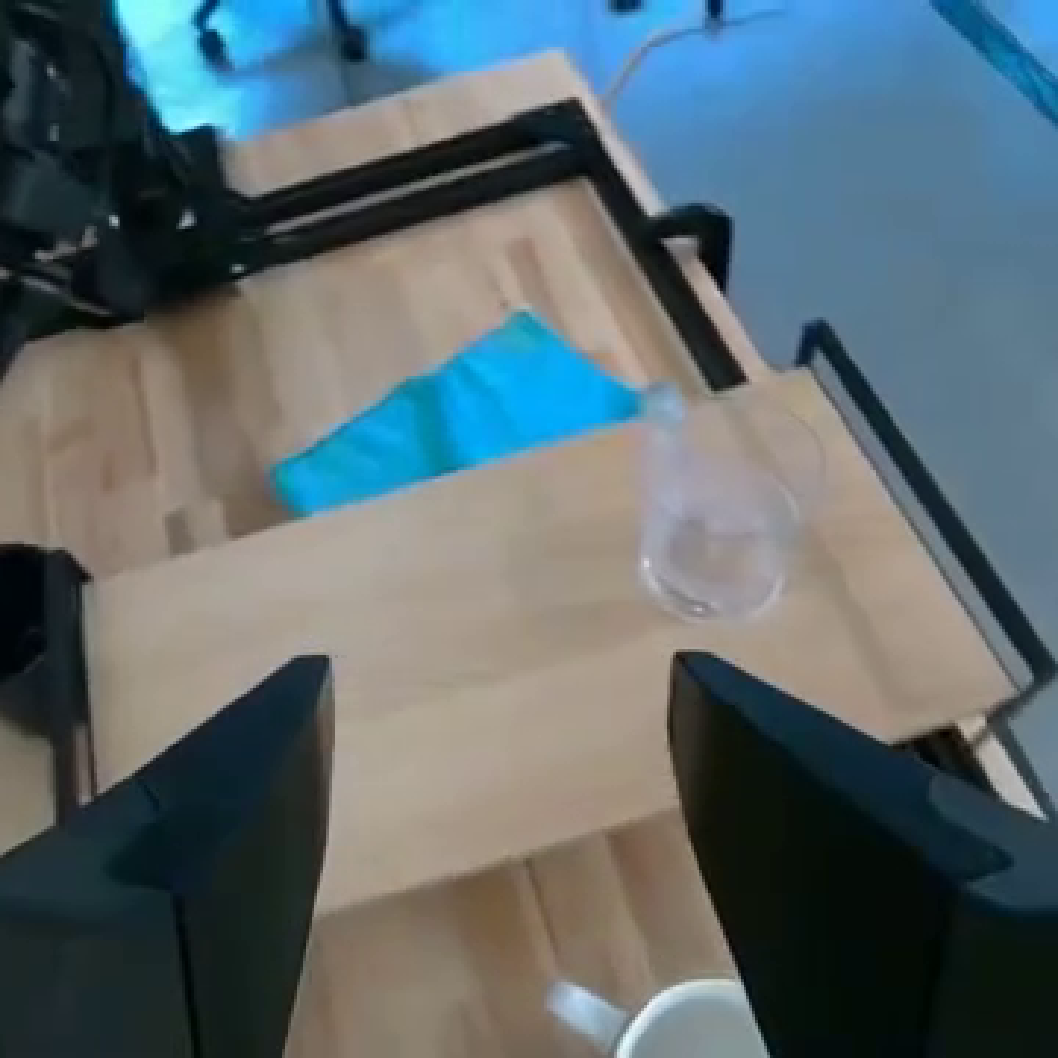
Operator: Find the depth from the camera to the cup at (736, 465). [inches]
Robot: The depth is 18.9in.
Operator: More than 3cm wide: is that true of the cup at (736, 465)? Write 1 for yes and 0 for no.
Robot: 1
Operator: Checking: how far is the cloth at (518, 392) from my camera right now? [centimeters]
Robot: About 70.4cm from the camera.
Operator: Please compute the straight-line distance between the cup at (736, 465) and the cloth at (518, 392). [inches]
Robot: It comes to 9.9in.
